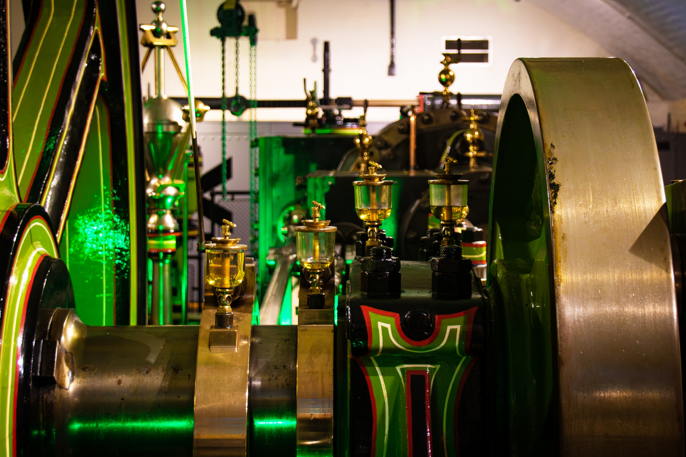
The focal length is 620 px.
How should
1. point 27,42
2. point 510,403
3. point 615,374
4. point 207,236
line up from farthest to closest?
point 207,236
point 27,42
point 510,403
point 615,374

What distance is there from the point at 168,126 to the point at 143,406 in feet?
6.37

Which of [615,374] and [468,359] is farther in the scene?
[468,359]

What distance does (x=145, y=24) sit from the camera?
2.90m

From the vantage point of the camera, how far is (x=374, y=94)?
8.80 meters

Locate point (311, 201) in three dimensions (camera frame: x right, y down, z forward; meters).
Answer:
(-0.18, -0.15, 3.46)

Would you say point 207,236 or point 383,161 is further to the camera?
point 207,236

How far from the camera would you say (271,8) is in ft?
29.2

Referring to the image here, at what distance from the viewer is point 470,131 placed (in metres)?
3.27

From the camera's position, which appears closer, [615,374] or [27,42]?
[615,374]

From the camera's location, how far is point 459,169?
10.1ft

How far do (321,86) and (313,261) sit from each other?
326 inches

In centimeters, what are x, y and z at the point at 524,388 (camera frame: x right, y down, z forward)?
(29, 26, 101)

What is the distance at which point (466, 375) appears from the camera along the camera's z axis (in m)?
1.09

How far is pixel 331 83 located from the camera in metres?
8.85

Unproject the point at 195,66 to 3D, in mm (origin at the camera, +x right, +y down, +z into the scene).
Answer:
(-2082, -2285, 8812)

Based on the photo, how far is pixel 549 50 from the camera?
8828mm

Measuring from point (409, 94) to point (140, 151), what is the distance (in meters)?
7.28

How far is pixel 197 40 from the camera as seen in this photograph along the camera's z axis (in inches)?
346

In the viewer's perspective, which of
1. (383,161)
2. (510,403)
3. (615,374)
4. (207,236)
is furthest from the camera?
(207,236)

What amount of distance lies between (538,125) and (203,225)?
71cm

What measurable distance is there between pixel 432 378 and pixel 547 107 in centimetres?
49

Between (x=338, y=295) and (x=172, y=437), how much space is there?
1.37 feet
